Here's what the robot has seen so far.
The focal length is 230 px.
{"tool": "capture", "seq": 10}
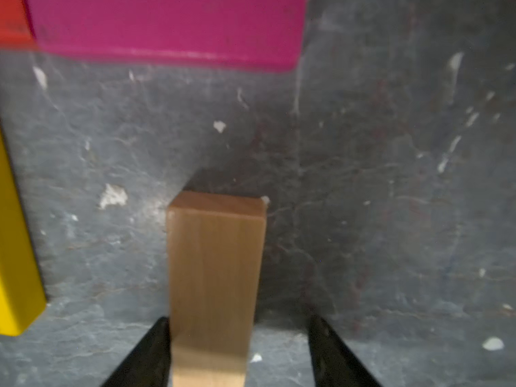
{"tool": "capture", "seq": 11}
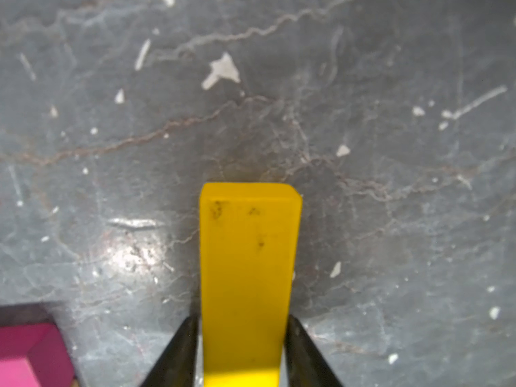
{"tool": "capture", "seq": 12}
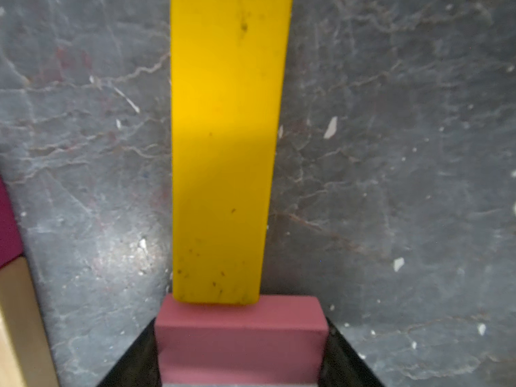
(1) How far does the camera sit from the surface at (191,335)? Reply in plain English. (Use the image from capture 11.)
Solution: It's roughly 3.2 in from the lens.
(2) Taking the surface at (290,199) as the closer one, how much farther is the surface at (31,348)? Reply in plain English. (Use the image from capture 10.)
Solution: Around 1.1 in deeper.
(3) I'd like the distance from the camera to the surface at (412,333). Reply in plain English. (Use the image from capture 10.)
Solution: About 3.9 in.
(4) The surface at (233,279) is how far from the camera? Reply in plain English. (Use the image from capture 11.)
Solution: Close to 2.8 in.
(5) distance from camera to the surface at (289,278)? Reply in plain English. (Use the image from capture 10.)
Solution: The camera is 3.5 in from the surface at (289,278).
